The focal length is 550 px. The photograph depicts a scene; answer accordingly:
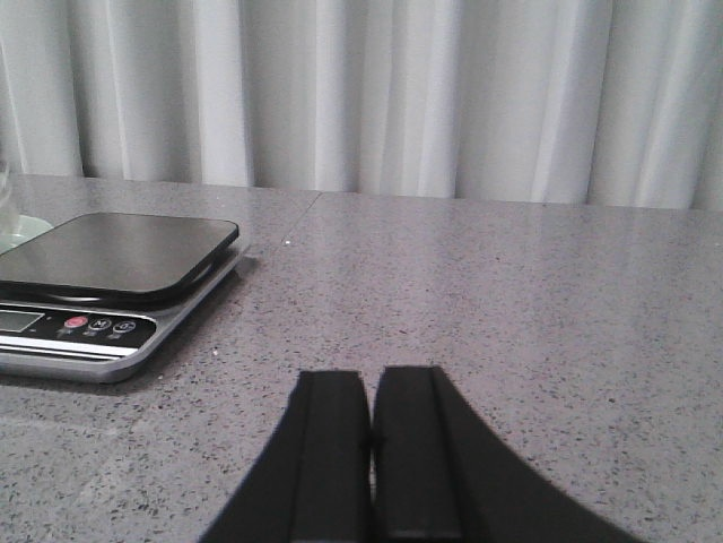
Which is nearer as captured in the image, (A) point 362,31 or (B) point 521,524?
(B) point 521,524

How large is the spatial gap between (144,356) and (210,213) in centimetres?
33.8

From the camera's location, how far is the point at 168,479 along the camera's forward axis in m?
0.244

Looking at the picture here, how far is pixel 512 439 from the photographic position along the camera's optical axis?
27.4 centimetres

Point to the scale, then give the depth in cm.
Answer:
(107, 284), 34.6 cm

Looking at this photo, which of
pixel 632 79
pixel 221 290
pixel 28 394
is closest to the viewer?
pixel 28 394

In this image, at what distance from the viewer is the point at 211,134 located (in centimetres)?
73.3

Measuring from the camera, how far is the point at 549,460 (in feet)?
0.857

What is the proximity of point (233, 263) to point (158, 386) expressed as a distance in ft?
0.451

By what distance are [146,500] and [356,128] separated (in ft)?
1.844

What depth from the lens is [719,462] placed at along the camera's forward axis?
26.3cm

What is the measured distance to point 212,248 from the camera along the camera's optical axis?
1.339ft

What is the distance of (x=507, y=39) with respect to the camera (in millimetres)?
659

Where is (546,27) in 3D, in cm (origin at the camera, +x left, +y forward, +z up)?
(-21.7, 64.8, 26.6)

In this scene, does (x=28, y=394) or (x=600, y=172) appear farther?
(x=600, y=172)

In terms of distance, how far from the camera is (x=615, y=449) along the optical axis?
0.270 m

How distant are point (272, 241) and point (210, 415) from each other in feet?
0.895

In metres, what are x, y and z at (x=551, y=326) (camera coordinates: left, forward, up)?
(-0.135, 0.389, -0.047)
